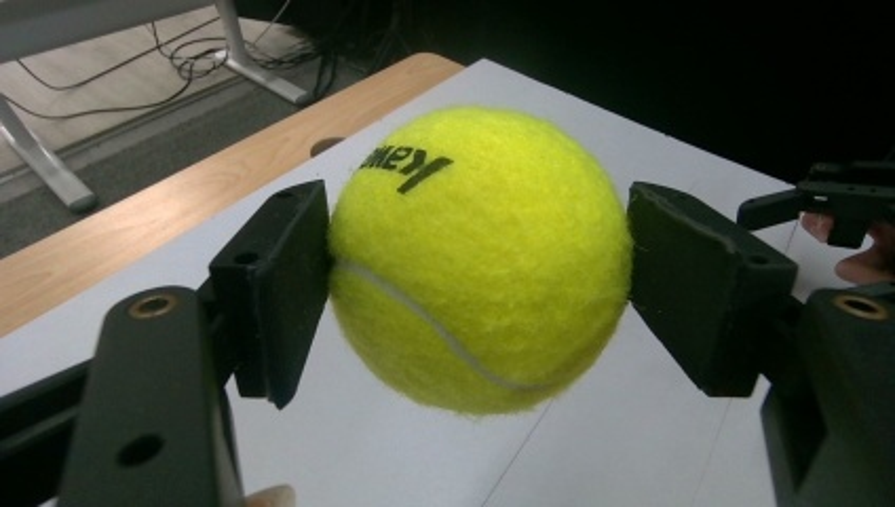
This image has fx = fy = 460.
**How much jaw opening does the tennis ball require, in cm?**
~5.3 cm

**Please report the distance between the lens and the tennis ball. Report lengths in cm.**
~6.7 cm

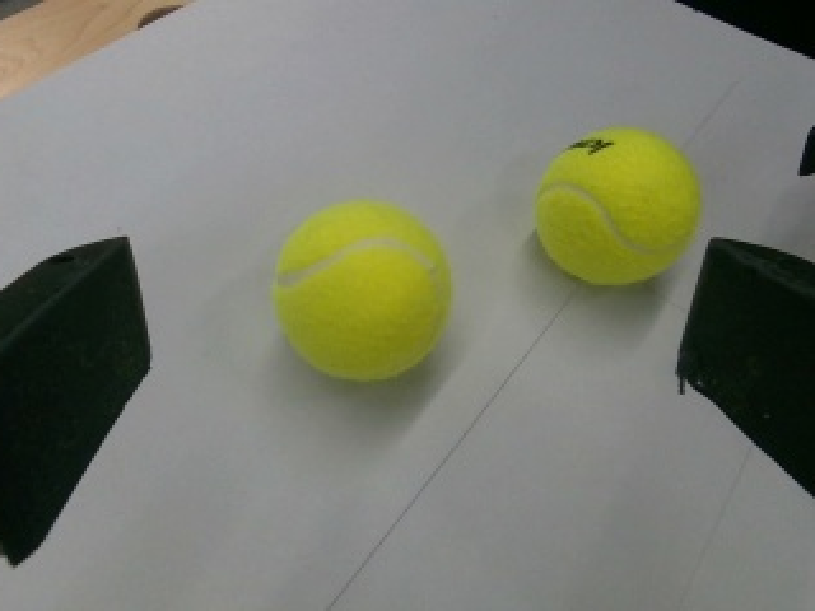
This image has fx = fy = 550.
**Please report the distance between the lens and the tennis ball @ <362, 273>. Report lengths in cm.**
~17.9 cm

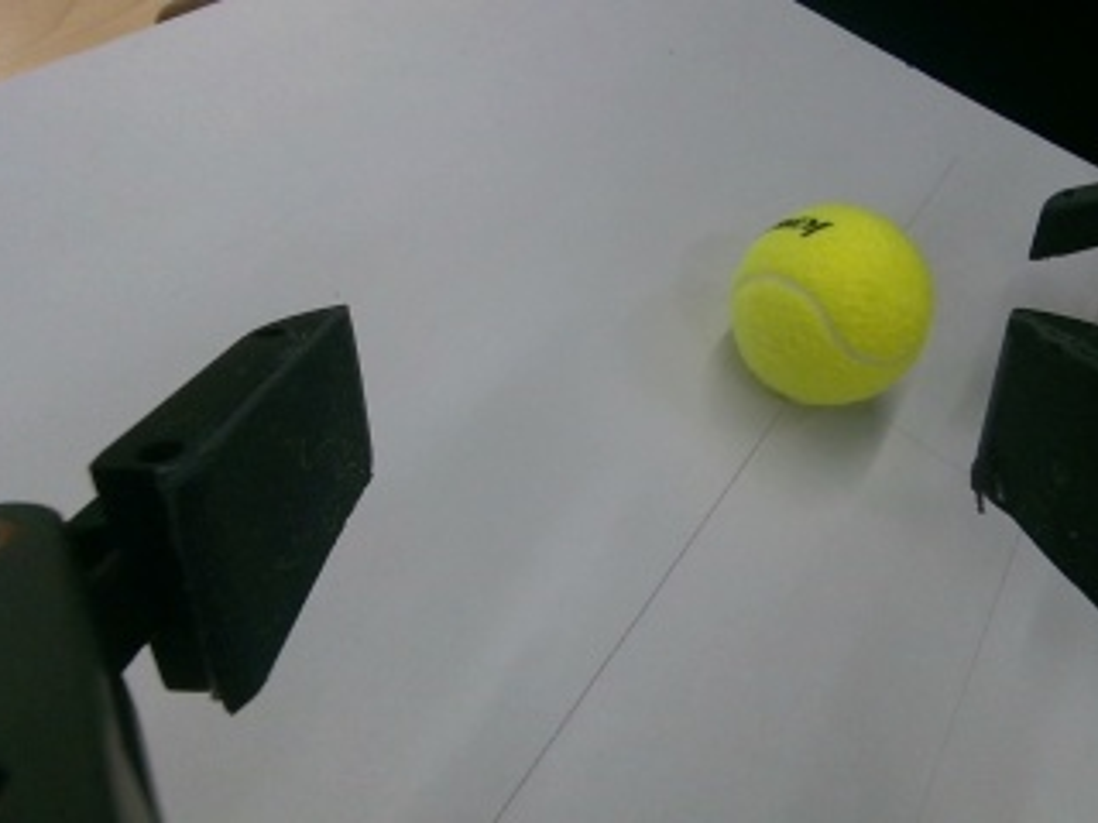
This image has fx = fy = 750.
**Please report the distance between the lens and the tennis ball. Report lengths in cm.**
~22.3 cm

